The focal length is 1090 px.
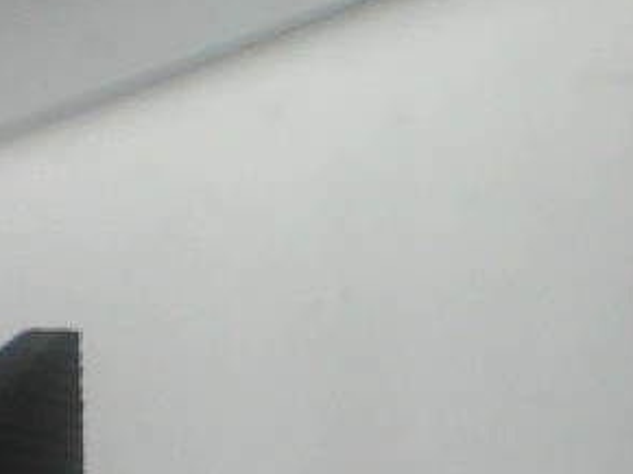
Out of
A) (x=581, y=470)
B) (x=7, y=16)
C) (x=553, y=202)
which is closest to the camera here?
(x=581, y=470)

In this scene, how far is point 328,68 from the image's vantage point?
362 millimetres

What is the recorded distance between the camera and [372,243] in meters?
0.327

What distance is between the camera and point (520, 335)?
0.285 metres

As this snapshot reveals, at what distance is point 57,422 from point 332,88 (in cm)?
25.4

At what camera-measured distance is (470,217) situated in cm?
30.6

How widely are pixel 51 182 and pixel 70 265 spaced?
44mm

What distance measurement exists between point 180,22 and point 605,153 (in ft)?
0.436

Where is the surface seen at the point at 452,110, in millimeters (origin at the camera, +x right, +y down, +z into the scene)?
(41, -38, 321)

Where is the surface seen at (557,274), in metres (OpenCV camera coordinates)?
(0.063, 0.010, 0.283)

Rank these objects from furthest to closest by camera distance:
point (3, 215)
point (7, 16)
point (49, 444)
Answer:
point (3, 215), point (7, 16), point (49, 444)

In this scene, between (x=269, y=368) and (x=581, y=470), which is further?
(x=269, y=368)

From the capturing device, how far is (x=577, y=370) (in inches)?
10.70

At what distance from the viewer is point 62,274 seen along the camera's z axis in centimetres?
42.3

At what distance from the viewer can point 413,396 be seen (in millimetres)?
301

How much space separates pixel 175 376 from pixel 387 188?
0.096 metres

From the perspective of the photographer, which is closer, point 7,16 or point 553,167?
point 553,167

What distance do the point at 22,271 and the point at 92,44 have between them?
0.130 metres

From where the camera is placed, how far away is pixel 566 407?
271mm

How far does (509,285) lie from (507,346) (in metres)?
0.016

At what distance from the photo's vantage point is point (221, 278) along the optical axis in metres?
0.364

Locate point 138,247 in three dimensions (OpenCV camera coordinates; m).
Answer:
(-0.064, 0.003, 0.398)

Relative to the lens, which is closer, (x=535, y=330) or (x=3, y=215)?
(x=535, y=330)
